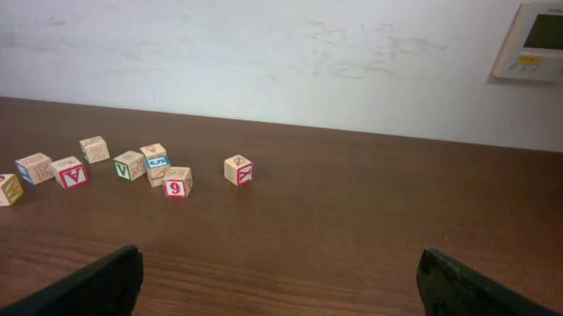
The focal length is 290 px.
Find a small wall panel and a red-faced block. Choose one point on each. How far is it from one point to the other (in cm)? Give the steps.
Small wall panel: pixel (535, 39), depth ≈ 49.6 cm
Red-faced block: pixel (237, 169), depth ≈ 40.6 cm
Difference across the image ≈ 55.4 cm
Depth difference = 49.6 − 40.6 = 9.0 cm
Total distance = √(difference across the image² + depth difference²) = √(55.4² + 9.0²) = 56.1 cm
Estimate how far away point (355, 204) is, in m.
0.401
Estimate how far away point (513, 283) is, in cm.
30.0
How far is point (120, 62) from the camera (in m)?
0.611
